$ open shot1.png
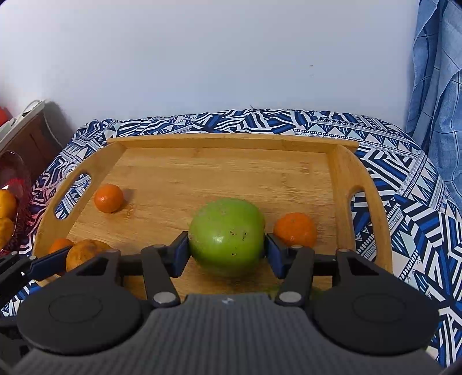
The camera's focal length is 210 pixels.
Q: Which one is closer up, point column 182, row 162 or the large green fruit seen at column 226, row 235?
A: The large green fruit seen at column 226, row 235
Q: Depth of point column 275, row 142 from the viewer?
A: About 25.8 centimetres
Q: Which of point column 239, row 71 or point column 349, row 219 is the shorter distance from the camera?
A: Point column 349, row 219
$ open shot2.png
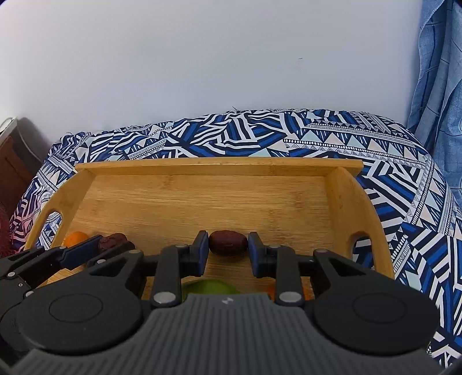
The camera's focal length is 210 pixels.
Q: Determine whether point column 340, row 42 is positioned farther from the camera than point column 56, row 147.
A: No
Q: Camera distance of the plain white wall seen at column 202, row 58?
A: About 30.8 centimetres
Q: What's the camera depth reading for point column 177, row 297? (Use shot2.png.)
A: About 5.8 centimetres
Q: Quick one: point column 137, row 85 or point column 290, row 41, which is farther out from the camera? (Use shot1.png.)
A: Point column 137, row 85
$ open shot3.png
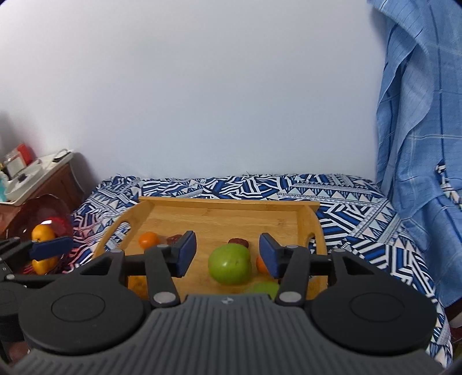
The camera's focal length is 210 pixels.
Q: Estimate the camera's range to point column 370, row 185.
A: About 45.9 centimetres
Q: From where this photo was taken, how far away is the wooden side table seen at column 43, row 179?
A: About 45.9 centimetres
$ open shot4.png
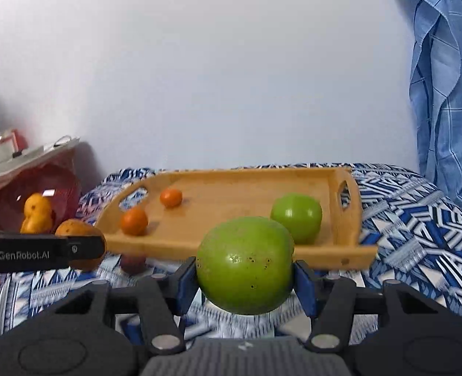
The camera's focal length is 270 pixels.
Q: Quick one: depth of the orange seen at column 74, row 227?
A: About 20.6 centimetres
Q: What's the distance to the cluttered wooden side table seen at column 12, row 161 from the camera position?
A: About 51.2 centimetres
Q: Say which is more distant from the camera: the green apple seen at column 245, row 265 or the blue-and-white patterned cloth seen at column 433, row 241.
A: The blue-and-white patterned cloth
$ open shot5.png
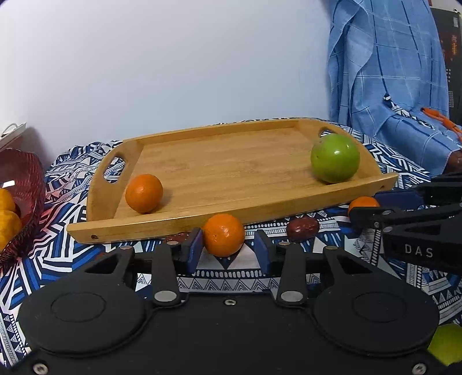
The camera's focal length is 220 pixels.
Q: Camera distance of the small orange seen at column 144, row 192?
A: About 19.5 centimetres
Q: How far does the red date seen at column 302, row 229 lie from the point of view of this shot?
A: About 17.2 centimetres
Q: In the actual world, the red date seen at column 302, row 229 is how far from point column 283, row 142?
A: About 21.5 centimetres
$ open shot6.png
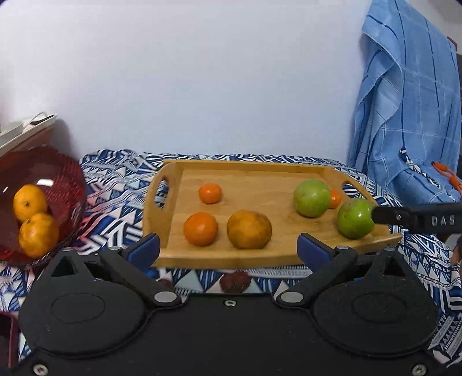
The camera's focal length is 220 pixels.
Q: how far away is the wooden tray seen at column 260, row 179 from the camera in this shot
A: About 40.9 centimetres
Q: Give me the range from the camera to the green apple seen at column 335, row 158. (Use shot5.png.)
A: About 20.8 centimetres
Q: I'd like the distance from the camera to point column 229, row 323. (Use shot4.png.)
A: About 21.5 centimetres
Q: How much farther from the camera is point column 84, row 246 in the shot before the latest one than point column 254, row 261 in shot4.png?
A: 6.9 centimetres
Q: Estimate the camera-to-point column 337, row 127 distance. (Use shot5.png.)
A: About 31.6 centimetres
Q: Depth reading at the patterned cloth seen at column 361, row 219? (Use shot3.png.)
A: About 35.7 centimetres
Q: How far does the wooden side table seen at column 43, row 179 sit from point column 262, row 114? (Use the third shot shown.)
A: About 64.2 centimetres
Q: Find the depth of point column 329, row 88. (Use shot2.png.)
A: About 33.1 centimetres
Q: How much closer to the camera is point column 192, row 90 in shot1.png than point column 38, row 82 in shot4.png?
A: 29.2 centimetres
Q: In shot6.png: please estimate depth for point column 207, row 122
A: About 56.8 centimetres
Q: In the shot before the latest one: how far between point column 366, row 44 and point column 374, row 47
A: About 7.4 centimetres
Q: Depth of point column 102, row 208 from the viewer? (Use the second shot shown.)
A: About 22.7 centimetres
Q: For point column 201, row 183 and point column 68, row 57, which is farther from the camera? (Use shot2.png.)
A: Point column 68, row 57
